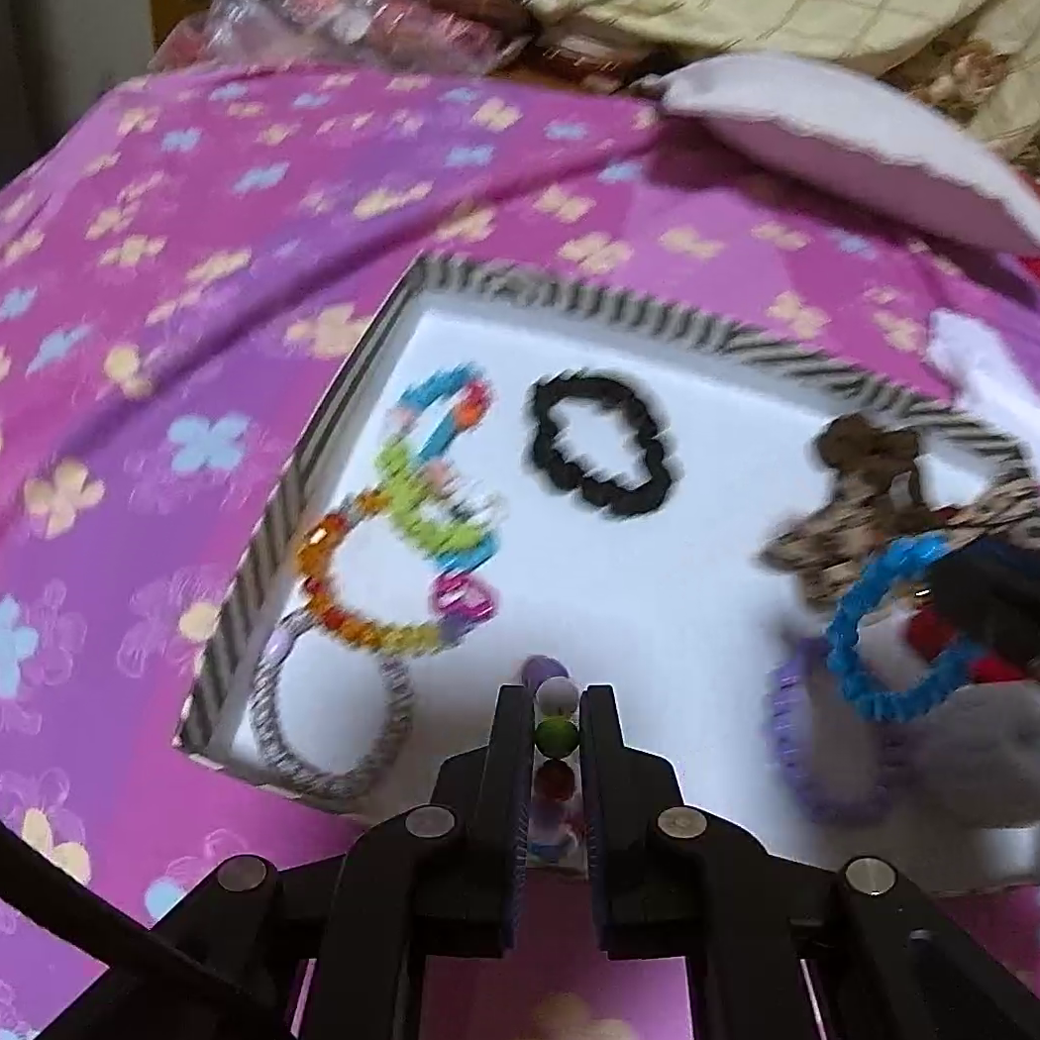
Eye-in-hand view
Operator: If you stood beside the camera facing the same way as the lens, which side is the pink flowered cloth at (44, 453) on, right or left?
Options: right | left
Robot: left
Operator: Suppose the pink flowered cloth at (44, 453) and a cup placed at the exact middle of the image trade positions. Which way does the cup travel, left or right?
Options: right | left
Robot: left
